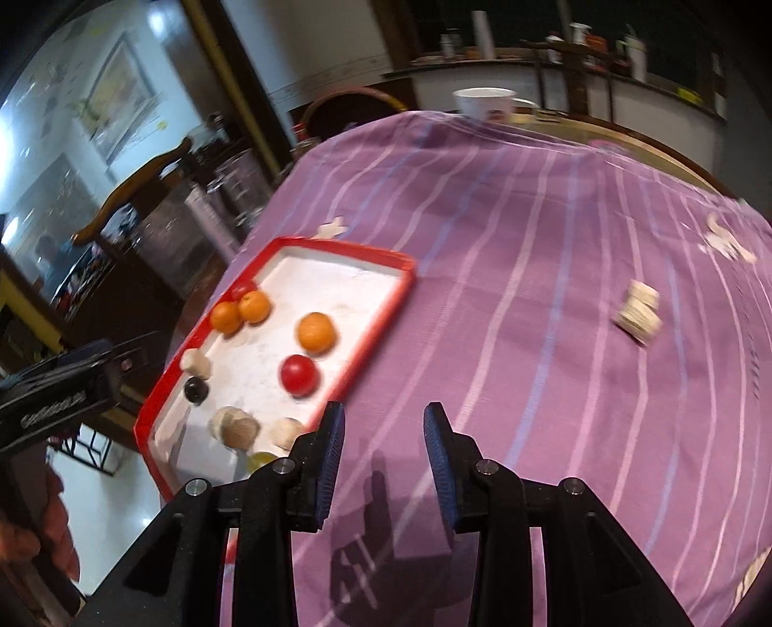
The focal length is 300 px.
Estimate the red fruit's real width, not how big it looks in the image. Answer in a sentence. -> The real width of the red fruit is roughly 3.2 cm.
Please estimate how far the red fruit seen at [299, 375] lies from the white cup seen at [485, 102]. Answer in a sentence. -> The estimated distance from the white cup to the red fruit is 46.5 cm.
I'd like the distance from the camera to the red-rimmed white tray. Answer in a sentence. -> By my estimate, the red-rimmed white tray is 22.7 cm from the camera.
